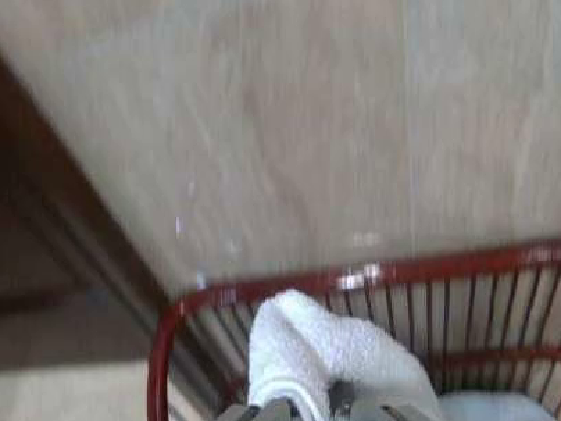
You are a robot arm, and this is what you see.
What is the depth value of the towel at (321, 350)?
approx. 19.6cm

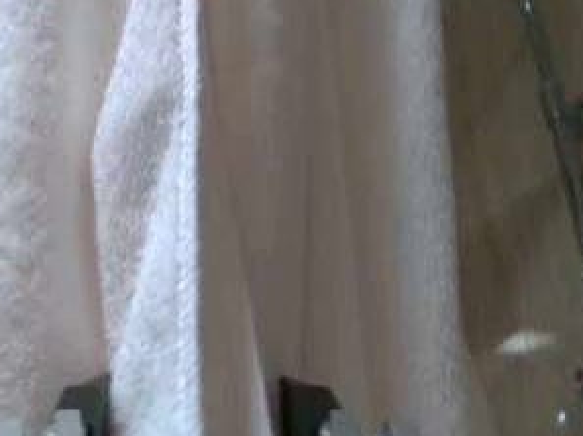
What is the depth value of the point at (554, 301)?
approx. 105.3cm

